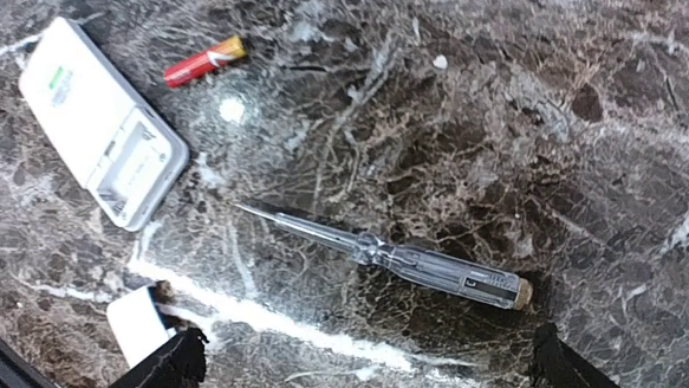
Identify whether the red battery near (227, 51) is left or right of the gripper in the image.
left
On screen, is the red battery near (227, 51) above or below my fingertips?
above
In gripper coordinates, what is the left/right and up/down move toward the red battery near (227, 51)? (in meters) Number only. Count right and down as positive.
[-0.064, -0.055]
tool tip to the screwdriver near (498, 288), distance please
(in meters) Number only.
0.078
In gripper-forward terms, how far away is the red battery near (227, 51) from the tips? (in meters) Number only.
0.117
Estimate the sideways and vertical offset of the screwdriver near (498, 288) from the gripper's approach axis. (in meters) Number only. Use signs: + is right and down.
[0.053, 0.026]
